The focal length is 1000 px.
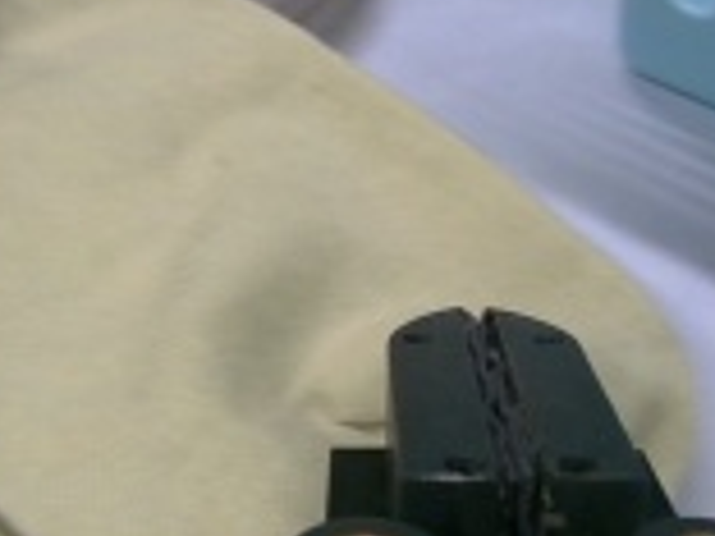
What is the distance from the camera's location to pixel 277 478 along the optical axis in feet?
0.33

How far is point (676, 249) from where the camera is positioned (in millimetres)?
137

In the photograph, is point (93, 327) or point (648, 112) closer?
point (93, 327)

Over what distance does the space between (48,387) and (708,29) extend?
101 millimetres

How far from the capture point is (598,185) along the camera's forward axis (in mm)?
146

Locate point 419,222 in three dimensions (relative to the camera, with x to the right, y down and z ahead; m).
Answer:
(0.008, -0.006, 0.127)

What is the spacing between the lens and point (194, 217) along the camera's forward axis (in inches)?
5.23

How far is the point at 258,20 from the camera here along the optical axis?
0.17 metres

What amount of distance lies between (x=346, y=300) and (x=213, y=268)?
1.7 cm

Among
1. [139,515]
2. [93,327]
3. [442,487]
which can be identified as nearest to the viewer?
[442,487]

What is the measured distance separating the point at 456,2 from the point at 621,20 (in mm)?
34

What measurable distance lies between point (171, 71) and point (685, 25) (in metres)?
0.08

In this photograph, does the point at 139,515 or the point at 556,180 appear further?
the point at 556,180

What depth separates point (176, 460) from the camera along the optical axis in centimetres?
10.3

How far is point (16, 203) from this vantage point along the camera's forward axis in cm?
14.2

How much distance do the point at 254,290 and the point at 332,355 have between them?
0.01 meters

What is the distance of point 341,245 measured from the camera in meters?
0.13

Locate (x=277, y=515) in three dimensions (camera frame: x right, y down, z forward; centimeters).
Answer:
(-0.8, 2.5, 9.8)

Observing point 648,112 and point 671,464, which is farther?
point 648,112

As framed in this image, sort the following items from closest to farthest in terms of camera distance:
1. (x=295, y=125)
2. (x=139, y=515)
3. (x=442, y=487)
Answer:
(x=442, y=487)
(x=139, y=515)
(x=295, y=125)

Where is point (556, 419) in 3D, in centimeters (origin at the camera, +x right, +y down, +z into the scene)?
(1.6, 1.2, 7.7)

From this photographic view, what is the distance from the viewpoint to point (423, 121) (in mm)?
139

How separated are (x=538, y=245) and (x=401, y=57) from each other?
0.200 ft
